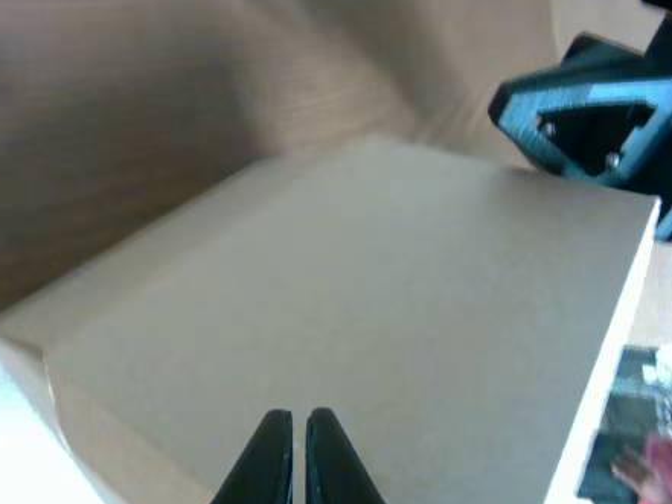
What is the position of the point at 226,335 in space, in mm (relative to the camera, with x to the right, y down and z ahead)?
(-37, 28, 162)

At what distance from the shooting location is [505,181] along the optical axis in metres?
0.231

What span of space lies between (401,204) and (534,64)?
63.6 cm

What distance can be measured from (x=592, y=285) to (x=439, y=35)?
0.439 metres

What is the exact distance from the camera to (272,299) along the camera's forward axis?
177 mm

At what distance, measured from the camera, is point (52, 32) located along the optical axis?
23.4cm

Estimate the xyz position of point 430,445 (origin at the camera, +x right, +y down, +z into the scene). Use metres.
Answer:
(0.022, 0.045, 0.117)

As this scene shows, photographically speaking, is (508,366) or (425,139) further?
(425,139)

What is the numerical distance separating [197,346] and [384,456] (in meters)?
0.074

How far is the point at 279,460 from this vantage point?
0.234ft

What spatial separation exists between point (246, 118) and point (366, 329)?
220 millimetres

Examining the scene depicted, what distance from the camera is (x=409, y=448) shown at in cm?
11.7

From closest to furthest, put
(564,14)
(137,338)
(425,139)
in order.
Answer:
(137,338) → (425,139) → (564,14)

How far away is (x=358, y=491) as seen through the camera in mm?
62

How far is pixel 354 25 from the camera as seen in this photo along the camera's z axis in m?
0.423

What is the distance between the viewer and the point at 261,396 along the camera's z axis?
136 millimetres

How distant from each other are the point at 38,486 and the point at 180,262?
0.139 meters

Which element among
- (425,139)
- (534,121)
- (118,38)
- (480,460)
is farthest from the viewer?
(425,139)

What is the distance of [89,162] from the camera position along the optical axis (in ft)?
0.814

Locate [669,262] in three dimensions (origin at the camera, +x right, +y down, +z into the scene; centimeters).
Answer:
(55.1, 1.8, 86.3)

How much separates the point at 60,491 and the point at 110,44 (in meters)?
0.234

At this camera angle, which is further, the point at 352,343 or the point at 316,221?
the point at 316,221

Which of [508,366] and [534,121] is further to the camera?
[534,121]
